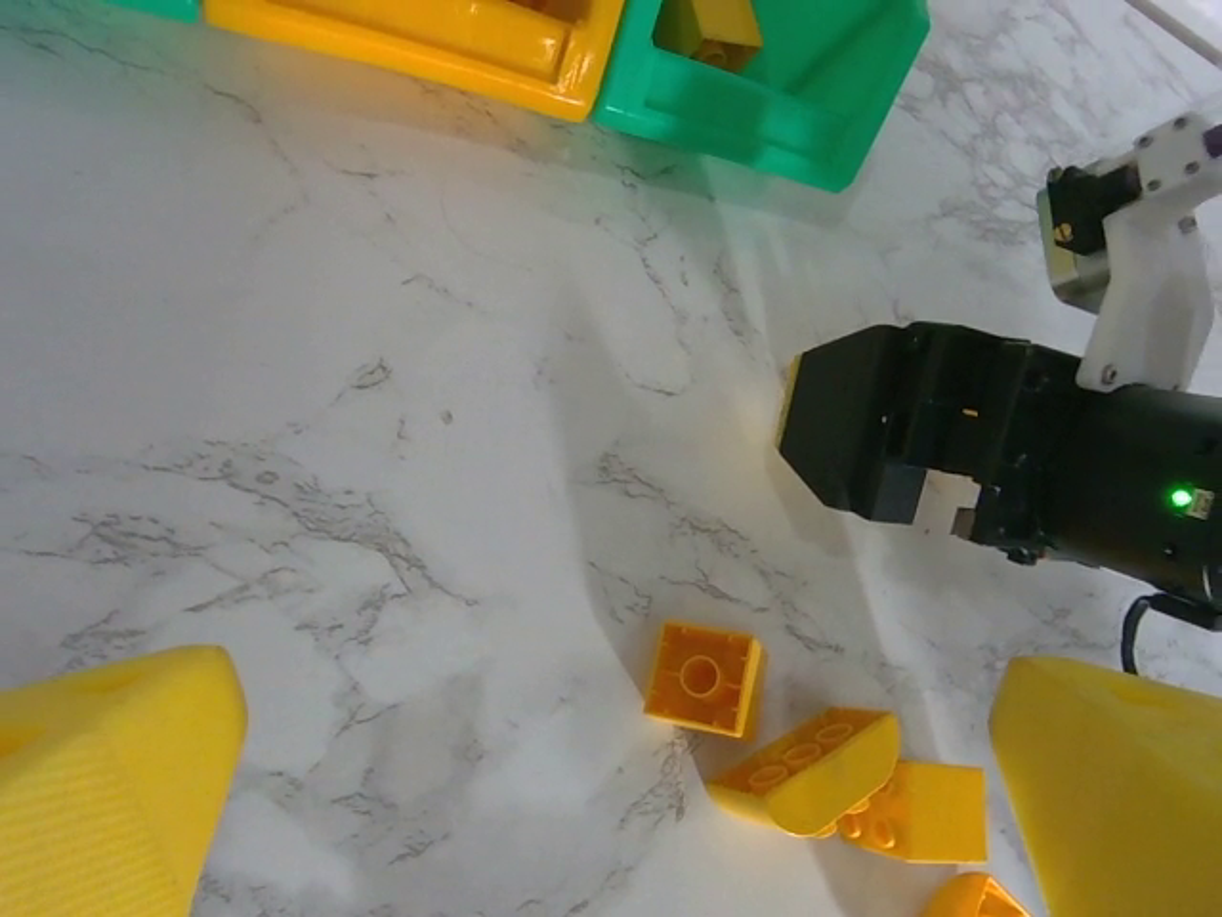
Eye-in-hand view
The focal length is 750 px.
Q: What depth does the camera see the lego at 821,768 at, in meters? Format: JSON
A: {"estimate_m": 0.239}
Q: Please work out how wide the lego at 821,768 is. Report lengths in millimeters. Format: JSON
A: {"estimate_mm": 34}
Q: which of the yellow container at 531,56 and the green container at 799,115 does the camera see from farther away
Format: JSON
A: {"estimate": "green container"}
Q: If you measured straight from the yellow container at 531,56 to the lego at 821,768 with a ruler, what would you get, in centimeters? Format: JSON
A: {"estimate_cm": 24.9}
